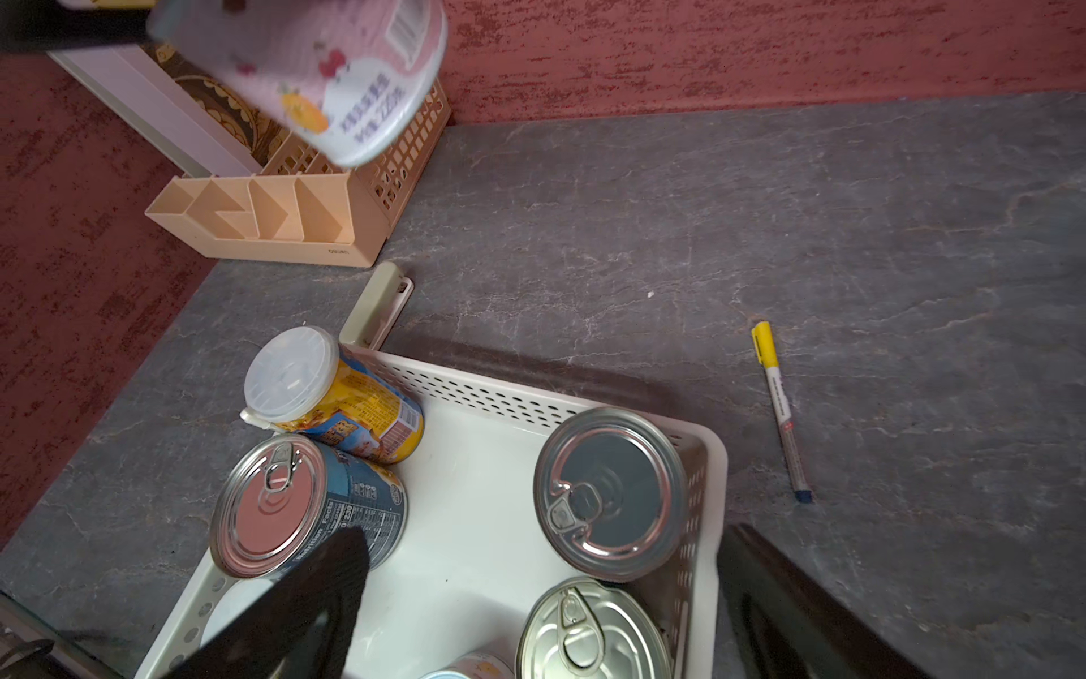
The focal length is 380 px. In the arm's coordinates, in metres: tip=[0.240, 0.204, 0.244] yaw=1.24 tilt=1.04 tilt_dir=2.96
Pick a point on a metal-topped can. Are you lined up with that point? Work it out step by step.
Metal-topped can: at (608, 486)
Where the gripper would land if it went straight down: (596, 570)
Offset right in the picture ≈ 0.010 m
Offset up in the picture ≈ 0.038 m
Picture right, in the arm's axes = (cos(yaw), sin(yaw)) = (cos(1.24), sin(1.24)) = (0.325, 0.946)
Picture up, in the arm's axes = (-sin(yaw), cos(yaw)) = (-0.946, 0.325)
Move = offset right × picture right + offset up × picture up = 0.010 × (0.325, 0.946) + 0.038 × (-0.946, 0.325) = (-0.033, 0.022) m
Target = tip + move = (0.240, 0.204) + (-0.033, 0.022) = (0.207, 0.226) m
Distance to move = √((-0.033)² + 0.022²) = 0.040 m
Lined up (within 0.02 m)? 0.040 ≥ 0.02, so no
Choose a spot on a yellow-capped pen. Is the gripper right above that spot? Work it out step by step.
Yellow-capped pen: at (763, 338)
Where the gripper would land if it went straight down: (596, 570)
Offset right in the picture ≈ 0.149 m
Offset up in the picture ≈ 0.171 m
Picture right, in the arm's axes = (cos(yaw), sin(yaw)) = (cos(1.24), sin(1.24)) = (0.325, 0.946)
Picture up, in the arm's axes = (-sin(yaw), cos(yaw)) = (-0.946, 0.325)
Move = offset right × picture right + offset up × picture up = 0.149 × (0.325, 0.946) + 0.171 × (-0.946, 0.325) = (-0.113, 0.197) m
Target = tip + move = (0.240, 0.204) + (-0.113, 0.197) = (0.127, 0.401) m
Distance to move = √((-0.113)² + 0.197²) = 0.227 m
Lined up (within 0.02 m)? 0.227 ≥ 0.02, so no
